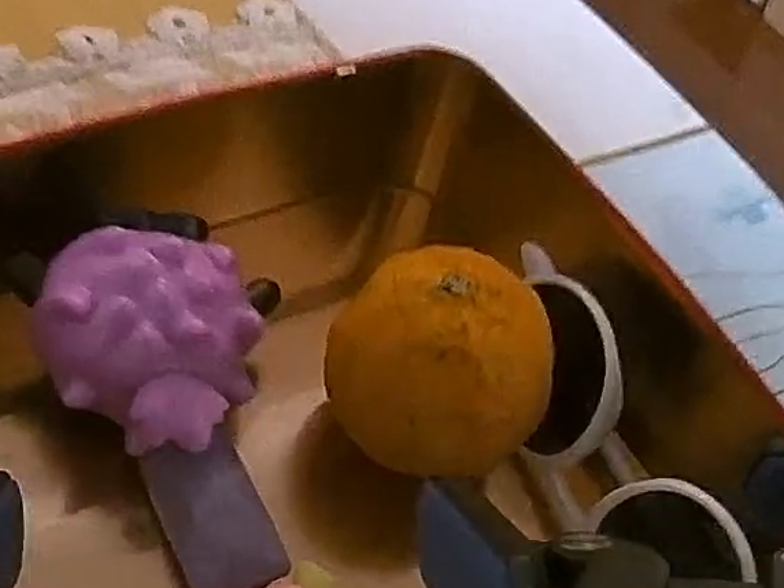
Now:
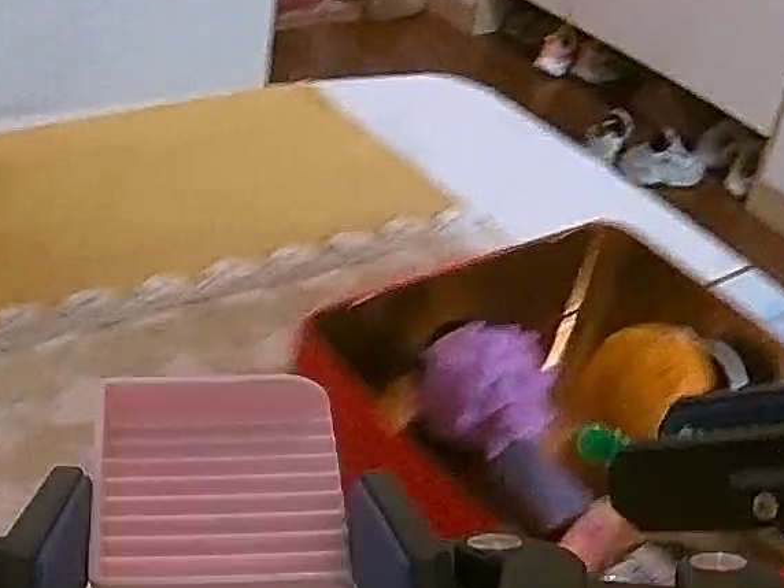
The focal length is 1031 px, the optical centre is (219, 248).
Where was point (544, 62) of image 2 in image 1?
out of view
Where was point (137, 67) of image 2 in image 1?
out of view
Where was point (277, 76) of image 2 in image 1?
out of view
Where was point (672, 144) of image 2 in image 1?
out of view
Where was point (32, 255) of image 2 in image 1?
out of view
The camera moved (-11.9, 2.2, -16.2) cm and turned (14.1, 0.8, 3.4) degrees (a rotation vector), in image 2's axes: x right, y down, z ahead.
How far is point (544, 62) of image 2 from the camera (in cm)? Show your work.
In image 1: out of view, so can't triangulate
Estimated depth ≈ 256.8 cm
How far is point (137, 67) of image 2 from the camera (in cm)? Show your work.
In image 1: out of view, so can't triangulate
Estimated depth ≈ 142.2 cm
